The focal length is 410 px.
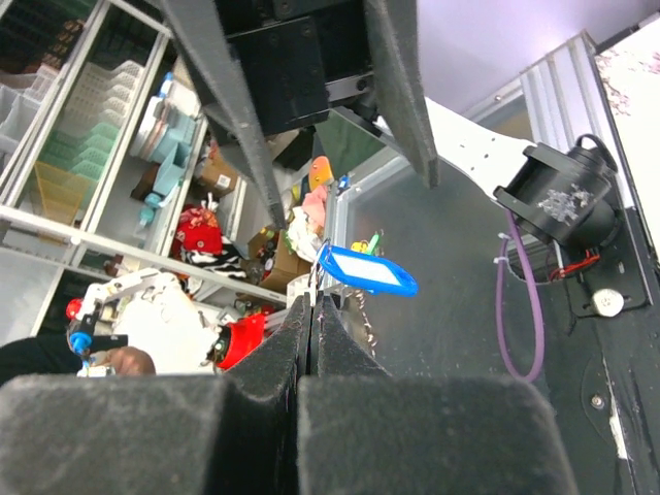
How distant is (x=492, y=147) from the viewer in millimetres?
405

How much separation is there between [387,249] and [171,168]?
1638 mm

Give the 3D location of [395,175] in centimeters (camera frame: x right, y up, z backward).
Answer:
(12.4, 14.6, -79.9)

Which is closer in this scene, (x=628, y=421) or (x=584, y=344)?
(x=628, y=421)

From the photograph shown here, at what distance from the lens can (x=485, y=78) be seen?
640 mm

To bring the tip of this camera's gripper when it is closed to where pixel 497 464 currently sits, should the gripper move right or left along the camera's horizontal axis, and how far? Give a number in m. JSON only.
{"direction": "right", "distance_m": 0.018}

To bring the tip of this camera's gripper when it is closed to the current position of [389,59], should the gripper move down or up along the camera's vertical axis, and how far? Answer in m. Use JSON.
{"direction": "up", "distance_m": 0.093}

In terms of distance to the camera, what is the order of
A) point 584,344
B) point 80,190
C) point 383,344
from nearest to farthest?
point 584,344 < point 383,344 < point 80,190

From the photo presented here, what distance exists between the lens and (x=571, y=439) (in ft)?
1.32

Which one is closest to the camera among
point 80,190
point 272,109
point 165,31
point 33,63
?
point 272,109

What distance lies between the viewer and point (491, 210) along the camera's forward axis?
0.58 metres

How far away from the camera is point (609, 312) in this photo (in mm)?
410

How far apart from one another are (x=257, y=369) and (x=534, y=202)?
0.36 meters

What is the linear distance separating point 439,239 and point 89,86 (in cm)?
216.5

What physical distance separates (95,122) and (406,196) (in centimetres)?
190.4

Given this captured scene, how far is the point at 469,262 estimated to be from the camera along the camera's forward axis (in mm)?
581

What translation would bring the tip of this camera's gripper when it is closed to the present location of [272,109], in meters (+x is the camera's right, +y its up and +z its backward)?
(-0.023, 0.088, -0.048)

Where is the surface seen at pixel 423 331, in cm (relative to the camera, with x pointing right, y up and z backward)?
(13.6, -12.3, -60.8)

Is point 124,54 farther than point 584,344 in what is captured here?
Yes

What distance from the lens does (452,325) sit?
57.0cm

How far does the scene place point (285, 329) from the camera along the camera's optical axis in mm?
107

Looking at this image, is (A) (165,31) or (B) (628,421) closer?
(B) (628,421)

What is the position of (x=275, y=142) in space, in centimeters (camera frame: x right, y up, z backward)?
(-38.9, 73.0, -276.4)

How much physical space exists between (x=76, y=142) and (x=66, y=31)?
0.61 m

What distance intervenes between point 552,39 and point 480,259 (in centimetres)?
32.9

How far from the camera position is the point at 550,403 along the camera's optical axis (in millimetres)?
432

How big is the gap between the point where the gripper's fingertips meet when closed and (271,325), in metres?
0.84
